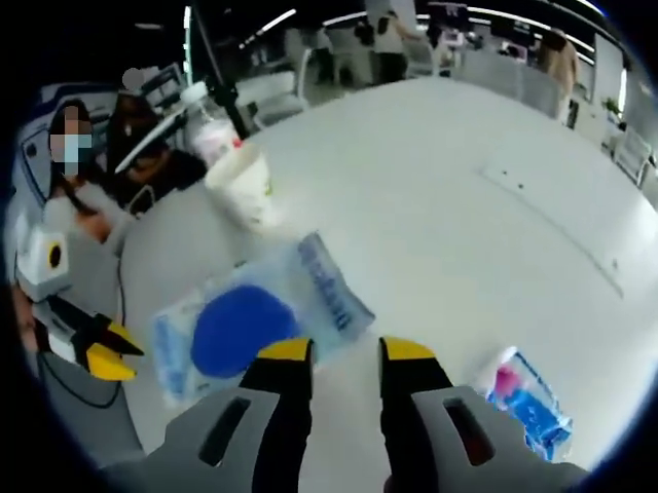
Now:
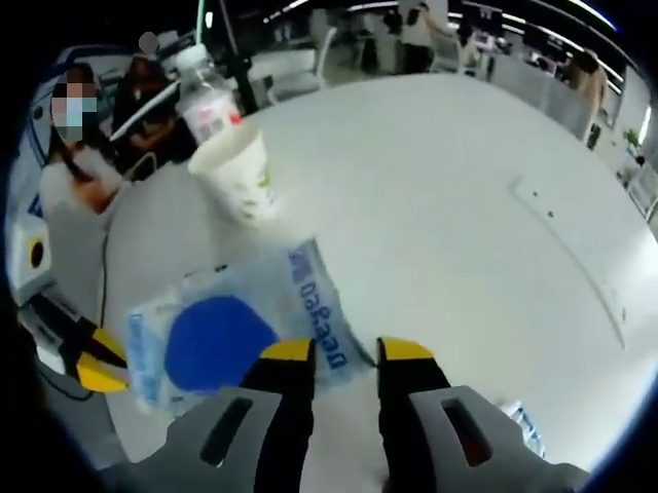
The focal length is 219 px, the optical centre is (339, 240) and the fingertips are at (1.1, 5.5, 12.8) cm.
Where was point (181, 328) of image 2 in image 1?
[206, 320]
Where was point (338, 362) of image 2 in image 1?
[344, 322]
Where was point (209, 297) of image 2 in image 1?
[230, 289]
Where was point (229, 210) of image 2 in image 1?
[239, 216]
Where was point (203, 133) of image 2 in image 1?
[211, 157]
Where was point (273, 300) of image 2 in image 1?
[287, 284]
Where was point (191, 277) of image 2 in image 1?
[213, 278]
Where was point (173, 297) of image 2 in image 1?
[197, 297]
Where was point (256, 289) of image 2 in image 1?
[271, 277]
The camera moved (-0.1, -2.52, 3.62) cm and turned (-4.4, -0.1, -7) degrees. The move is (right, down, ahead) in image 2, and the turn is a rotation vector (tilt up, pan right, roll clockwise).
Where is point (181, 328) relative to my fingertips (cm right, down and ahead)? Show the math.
Match in image 1: (206, 320)
Lens distortion: too large to triangulate
Depth by eye ≈ 13.4 cm
Right of the camera ≈ -12.9 cm
Down from the camera ≈ 7.2 cm
From the fingertips = (right, down, depth) - fingertips = (-12.9, 7.2, 13.4) - (1.1, 5.5, 12.8) = (-14.0, 1.7, 0.6) cm
Would closing now pinch that exact spot? no
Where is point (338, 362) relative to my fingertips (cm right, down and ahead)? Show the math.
Match in image 1: (344, 322)
Lens distortion: too large to triangulate
Depth by eye ≈ 11.1 cm
Right of the camera ≈ 0.0 cm
Down from the camera ≈ 7.0 cm
From the fingertips = (right, down, depth) - fingertips = (0.0, 7.0, 11.1) - (1.1, 5.5, 12.8) = (-1.1, 1.5, -1.7) cm
Would closing now pinch that exact spot? maybe
